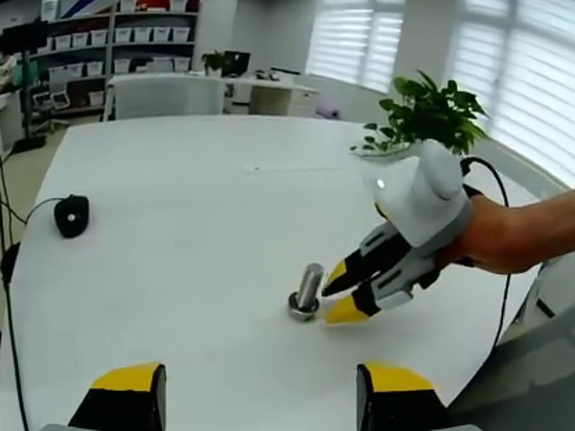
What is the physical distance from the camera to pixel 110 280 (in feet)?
0.979

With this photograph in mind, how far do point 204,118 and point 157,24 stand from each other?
143.21 inches

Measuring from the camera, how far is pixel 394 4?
2.602 meters

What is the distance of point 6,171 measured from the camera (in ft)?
6.203

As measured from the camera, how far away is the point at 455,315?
36.6 cm

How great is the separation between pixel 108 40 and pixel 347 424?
15.119 feet

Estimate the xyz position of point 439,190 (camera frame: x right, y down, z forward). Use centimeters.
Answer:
(11.2, -2.0, 19.4)

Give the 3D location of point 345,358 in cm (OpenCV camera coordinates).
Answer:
(6.5, 14.8, 28.0)

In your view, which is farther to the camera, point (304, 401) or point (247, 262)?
point (247, 262)

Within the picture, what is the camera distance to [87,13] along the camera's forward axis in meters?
2.665

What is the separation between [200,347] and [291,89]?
9.813 ft

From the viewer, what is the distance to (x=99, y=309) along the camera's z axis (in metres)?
0.259

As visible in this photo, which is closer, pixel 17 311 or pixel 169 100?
pixel 17 311

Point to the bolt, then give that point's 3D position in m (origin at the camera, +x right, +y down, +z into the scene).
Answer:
(308, 293), at (0.023, 0.082, 0.303)

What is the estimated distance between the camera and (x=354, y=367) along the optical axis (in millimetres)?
270

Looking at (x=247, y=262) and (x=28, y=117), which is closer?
(x=247, y=262)

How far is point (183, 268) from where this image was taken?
0.348 m

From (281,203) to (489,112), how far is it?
2537mm
